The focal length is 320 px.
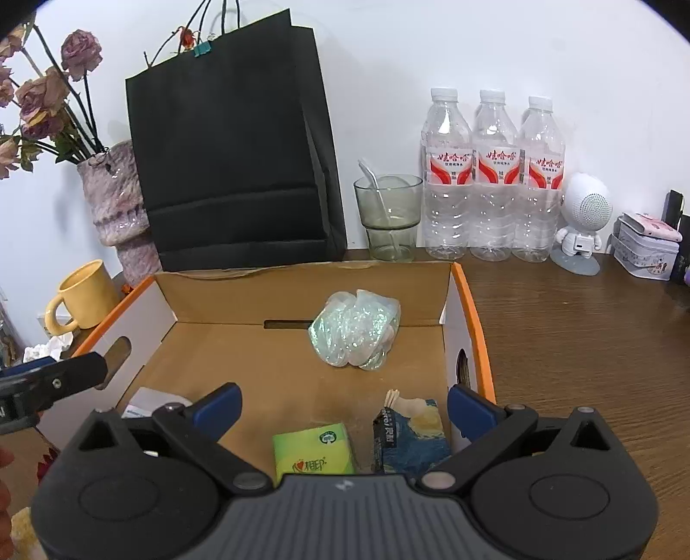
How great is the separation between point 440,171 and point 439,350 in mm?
212

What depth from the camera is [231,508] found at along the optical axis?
4.6 centimetres

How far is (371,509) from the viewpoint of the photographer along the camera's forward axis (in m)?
0.048

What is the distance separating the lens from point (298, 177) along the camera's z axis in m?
0.314

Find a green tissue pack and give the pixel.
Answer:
(313,450)

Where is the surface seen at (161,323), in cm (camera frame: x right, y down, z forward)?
(-21.9, 1.7, 33.6)

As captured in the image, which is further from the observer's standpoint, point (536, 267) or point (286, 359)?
point (536, 267)

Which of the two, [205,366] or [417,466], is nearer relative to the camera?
[417,466]

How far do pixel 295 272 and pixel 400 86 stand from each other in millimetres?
281

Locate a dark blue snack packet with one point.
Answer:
[410, 435]

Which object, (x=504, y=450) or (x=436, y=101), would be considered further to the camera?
(x=436, y=101)

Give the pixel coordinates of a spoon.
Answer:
[375, 184]

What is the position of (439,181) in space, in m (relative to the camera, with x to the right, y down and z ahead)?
(0.111, -0.154, 0.353)

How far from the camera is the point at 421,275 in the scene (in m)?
0.277

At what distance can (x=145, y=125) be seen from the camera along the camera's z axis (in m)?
0.299

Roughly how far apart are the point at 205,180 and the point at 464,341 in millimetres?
331

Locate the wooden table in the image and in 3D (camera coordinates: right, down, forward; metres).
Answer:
[582, 336], at (0.244, 0.028, 0.266)

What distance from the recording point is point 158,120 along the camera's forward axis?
0.297 m

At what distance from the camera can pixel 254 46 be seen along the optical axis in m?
0.236

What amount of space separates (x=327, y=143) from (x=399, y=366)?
278 mm

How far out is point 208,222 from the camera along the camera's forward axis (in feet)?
1.205
